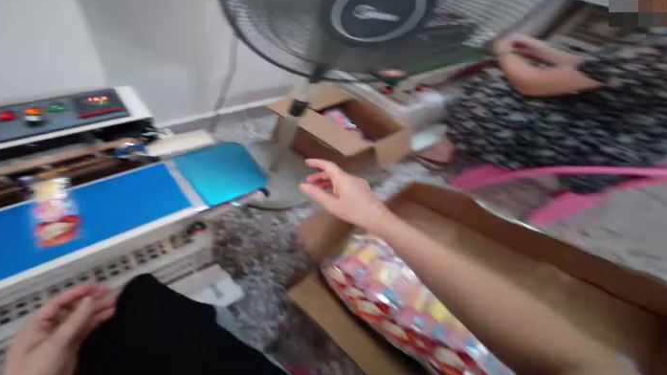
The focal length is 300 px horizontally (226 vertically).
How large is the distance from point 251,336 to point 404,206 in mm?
552

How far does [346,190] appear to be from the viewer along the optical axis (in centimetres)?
41.2

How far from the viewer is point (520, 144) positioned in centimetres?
109.6

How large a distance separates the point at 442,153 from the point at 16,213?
128.2 centimetres

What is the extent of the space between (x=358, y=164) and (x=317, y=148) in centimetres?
15.7

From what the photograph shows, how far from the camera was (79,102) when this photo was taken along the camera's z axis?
41.5 cm

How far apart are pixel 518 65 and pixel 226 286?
4.007ft

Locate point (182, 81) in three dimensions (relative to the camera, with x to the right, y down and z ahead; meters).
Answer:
(-0.435, -0.407, 0.758)

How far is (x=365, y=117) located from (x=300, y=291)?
775mm

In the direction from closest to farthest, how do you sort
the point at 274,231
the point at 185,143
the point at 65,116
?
the point at 65,116 < the point at 185,143 < the point at 274,231

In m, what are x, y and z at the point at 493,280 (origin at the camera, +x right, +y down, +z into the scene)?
(0.141, 0.108, 0.357)

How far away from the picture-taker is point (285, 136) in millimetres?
884

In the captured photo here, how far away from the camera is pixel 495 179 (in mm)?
1261

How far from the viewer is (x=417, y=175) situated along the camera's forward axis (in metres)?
1.35

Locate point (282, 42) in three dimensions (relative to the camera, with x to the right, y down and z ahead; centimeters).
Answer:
(-8.2, -33.8, 47.7)

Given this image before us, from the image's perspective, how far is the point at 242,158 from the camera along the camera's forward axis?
57.1 cm

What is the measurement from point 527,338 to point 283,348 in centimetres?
67.2

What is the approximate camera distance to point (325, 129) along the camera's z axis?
87.8cm

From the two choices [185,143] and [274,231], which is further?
[274,231]

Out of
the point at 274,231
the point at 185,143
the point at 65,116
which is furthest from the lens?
the point at 274,231

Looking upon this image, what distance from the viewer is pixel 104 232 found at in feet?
1.37
